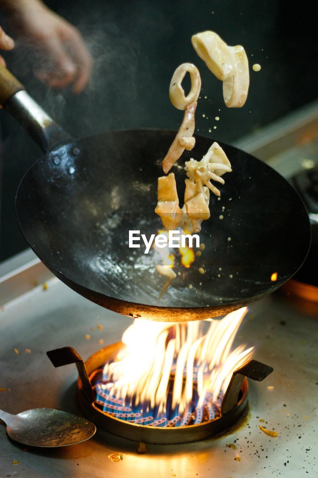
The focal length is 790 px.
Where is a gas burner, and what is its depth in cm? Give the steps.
Position in the image: (163, 428)
Edge pixels: (52, 363), (243, 413)
Apparent span = sqrt((243 - 52)^2 + (413 - 363)^2) = 197 px
True span: about 24.4 cm
Depth = focal length * true span / apparent span = 790 * 24.4 / 197 = 97.8 cm
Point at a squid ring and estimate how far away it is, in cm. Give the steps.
Position in the image: (178, 89)
Edge pixels: (178, 109), (190, 63)
Apparent span = sqrt((190 - 178)^2 + (109 - 63)^2) = 48 px
True span: about 5.6 cm
Depth = focal length * true span / apparent span = 790 * 5.6 / 48 = 92.2 cm
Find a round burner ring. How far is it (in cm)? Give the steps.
Position in the image: (147, 430)
Edge pixels: (77, 394), (226, 430)
Apparent span = sqrt((226 - 77)^2 + (430 - 394)^2) = 153 px
True span: about 18.7 cm
Depth = focal length * true span / apparent span = 790 * 18.7 / 153 = 96.6 cm
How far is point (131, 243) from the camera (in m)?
1.150
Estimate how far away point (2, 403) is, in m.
1.016
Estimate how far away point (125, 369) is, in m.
1.040
